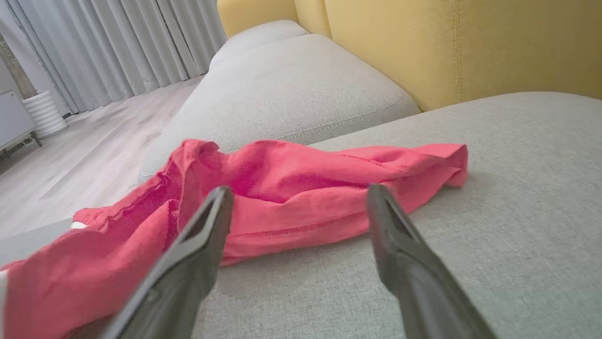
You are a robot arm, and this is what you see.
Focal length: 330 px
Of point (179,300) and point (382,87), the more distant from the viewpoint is point (382,87).
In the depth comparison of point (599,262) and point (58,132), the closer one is point (599,262).
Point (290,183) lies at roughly 267 millimeters from the camera.
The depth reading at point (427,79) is 595 millimeters.
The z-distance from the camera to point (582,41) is 501 millimeters.
